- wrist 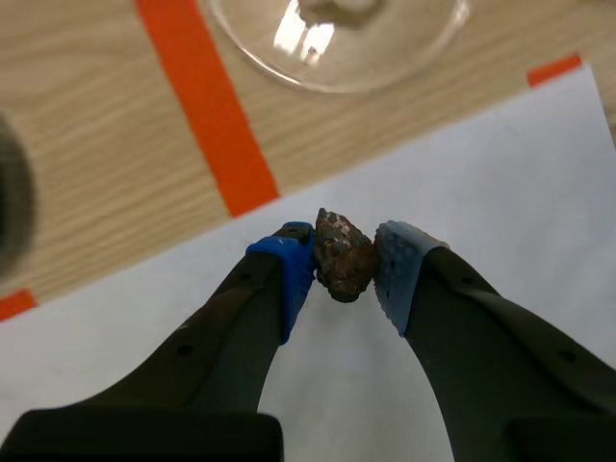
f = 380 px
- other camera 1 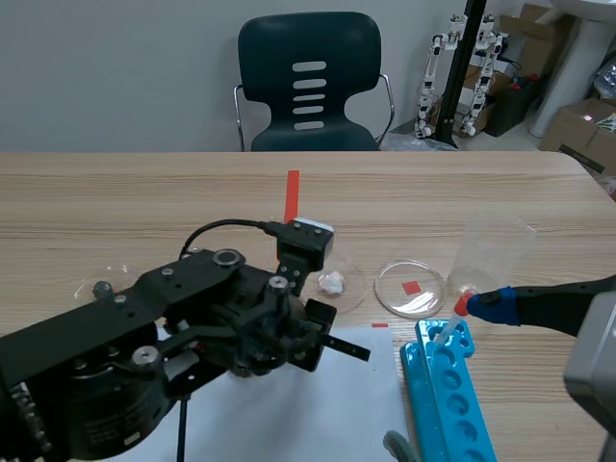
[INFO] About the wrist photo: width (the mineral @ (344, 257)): 2.7 cm
